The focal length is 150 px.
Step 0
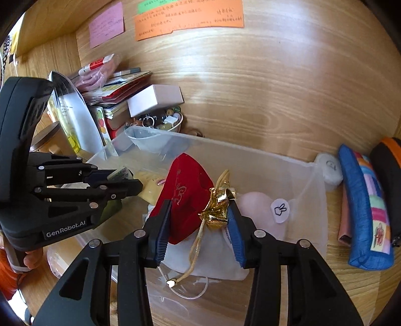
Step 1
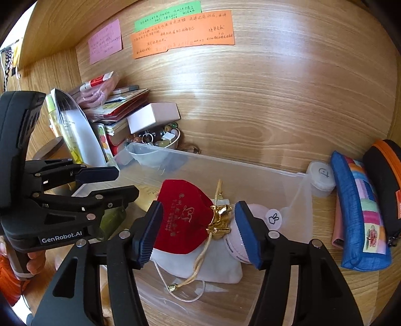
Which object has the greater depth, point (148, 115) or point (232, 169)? point (148, 115)
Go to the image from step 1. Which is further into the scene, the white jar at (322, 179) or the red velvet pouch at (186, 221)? white jar
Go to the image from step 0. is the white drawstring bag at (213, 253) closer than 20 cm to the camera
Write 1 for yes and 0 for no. 1
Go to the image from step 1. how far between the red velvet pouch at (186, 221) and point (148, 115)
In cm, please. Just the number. 18.0
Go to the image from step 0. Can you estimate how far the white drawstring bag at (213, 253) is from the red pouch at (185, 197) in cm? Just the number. 5.6
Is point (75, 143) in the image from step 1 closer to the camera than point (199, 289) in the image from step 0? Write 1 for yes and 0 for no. 0
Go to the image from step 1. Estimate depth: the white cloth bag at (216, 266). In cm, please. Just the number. 12.4
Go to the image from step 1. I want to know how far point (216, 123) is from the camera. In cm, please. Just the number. 27.2
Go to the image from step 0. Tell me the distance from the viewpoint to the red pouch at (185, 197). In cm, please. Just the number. 11.0
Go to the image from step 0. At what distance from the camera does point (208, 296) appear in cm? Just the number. 11.1
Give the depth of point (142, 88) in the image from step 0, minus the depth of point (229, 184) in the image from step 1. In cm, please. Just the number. 7.1
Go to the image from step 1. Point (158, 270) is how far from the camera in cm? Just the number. 13.6
